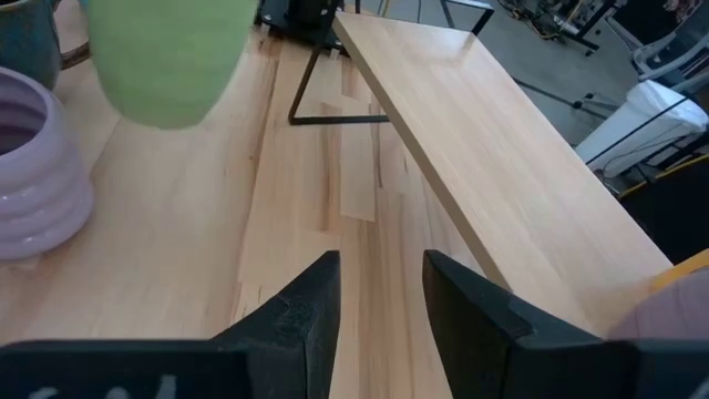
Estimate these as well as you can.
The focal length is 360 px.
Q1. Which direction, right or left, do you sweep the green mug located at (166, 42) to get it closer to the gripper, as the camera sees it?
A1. right

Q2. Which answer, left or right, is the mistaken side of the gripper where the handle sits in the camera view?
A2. right

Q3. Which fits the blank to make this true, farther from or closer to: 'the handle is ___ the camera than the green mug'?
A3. farther from

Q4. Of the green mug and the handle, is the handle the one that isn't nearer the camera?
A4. yes

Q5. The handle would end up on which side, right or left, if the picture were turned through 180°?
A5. right

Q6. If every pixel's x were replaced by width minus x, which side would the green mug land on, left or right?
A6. right

